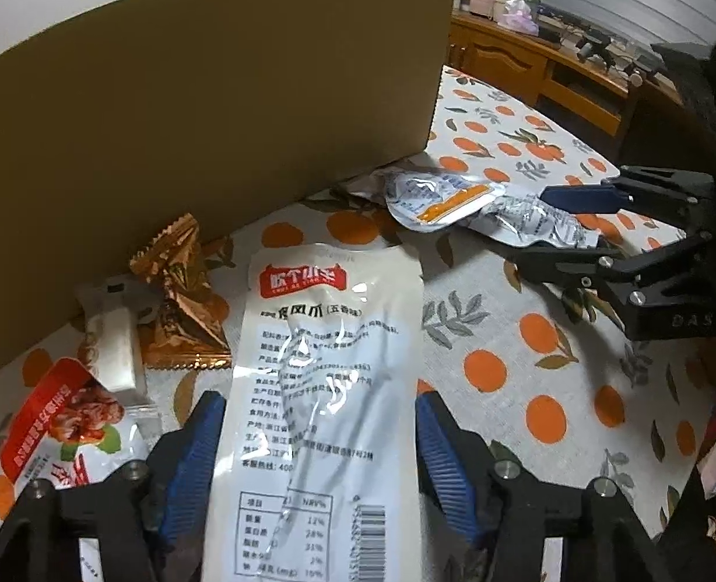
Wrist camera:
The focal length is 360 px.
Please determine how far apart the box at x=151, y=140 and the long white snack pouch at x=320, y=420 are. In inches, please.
It's about 4.5 inches.

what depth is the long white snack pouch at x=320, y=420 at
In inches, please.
About 4.1 inches from the camera.

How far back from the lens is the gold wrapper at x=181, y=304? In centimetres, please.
It's about 12.4 centimetres away.

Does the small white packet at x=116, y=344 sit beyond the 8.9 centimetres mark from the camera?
Yes

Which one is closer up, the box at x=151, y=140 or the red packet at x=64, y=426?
It's the red packet.

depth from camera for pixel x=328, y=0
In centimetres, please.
It's roughly 11.0 centimetres from the lens.

